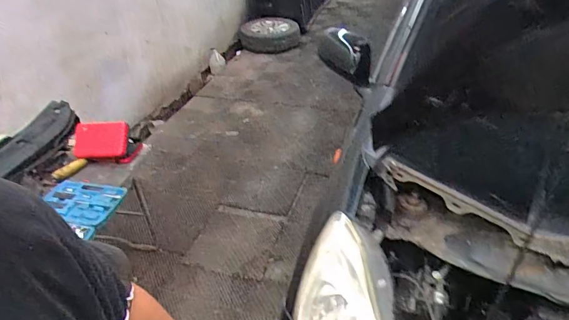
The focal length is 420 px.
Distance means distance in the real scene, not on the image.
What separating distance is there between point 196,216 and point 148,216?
1.123 ft

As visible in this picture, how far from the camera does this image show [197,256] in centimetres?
204.7

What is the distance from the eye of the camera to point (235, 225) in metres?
2.278

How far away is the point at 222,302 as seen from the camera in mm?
1849

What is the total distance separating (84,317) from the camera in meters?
0.292

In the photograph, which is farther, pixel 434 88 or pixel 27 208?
pixel 434 88

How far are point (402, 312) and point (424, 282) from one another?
0.302 feet

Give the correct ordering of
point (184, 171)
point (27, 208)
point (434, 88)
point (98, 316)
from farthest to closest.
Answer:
point (184, 171)
point (434, 88)
point (98, 316)
point (27, 208)

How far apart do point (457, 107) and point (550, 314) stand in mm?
475

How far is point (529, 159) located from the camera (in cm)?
92.4

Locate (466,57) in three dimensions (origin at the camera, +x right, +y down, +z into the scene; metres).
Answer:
(0.311, -0.175, 0.721)

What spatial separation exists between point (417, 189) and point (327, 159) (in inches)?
58.32

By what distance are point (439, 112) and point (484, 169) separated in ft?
0.751

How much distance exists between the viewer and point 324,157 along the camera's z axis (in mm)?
2581

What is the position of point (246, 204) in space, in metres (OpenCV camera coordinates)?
(-0.220, 0.252, 2.407)

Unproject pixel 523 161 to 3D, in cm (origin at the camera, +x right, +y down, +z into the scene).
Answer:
(52.9, 0.3, 93.3)

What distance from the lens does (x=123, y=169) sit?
5.597ft

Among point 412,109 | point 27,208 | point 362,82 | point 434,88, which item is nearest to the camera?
point 27,208

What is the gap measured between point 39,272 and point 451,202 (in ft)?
2.936

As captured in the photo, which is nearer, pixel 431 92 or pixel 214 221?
pixel 431 92

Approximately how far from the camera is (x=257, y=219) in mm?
2290

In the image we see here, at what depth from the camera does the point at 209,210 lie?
2408 mm

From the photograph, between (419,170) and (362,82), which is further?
(362,82)
